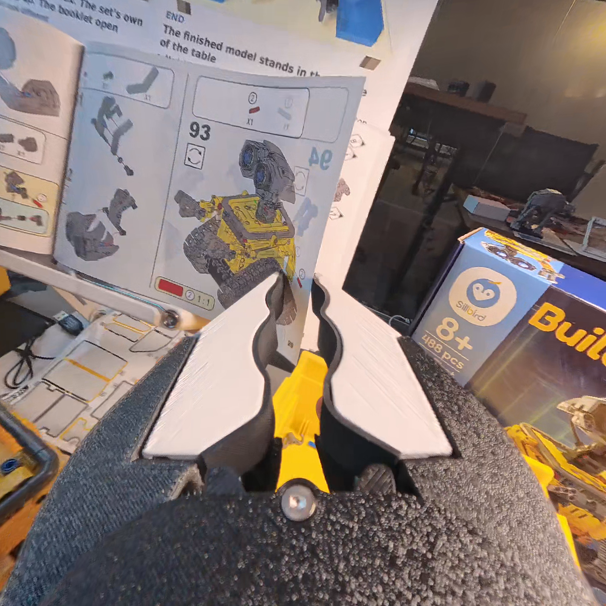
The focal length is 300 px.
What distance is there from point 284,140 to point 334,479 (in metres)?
0.271

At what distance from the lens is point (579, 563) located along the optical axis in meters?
0.237

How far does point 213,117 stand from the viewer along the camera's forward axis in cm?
16.8

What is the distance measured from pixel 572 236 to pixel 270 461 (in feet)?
5.229

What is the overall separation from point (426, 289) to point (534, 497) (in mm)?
1964

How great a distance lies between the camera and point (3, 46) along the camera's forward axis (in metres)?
0.170

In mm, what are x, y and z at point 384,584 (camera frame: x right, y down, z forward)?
(12, 40, 42)

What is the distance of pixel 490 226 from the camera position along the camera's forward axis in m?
1.246

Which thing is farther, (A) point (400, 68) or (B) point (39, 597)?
(A) point (400, 68)

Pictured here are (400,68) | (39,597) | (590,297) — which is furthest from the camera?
(590,297)

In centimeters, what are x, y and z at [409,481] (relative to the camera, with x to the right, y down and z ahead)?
(2.1, 3.5, 6.0)

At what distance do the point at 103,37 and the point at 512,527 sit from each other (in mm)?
273

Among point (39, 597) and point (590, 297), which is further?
point (590, 297)

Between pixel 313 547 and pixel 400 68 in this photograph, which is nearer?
pixel 313 547

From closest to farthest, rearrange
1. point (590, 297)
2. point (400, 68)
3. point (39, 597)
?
1. point (39, 597)
2. point (400, 68)
3. point (590, 297)

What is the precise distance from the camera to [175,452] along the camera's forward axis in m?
0.063

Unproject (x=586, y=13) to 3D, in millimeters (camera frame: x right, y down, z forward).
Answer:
(2112, -2156, 2288)

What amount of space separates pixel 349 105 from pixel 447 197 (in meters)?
1.720

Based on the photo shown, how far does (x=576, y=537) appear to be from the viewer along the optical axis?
0.232m

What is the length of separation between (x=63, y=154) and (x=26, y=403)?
0.738ft

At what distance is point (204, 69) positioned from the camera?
0.167 m

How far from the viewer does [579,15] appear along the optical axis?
230.4 cm

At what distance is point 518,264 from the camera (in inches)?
8.34
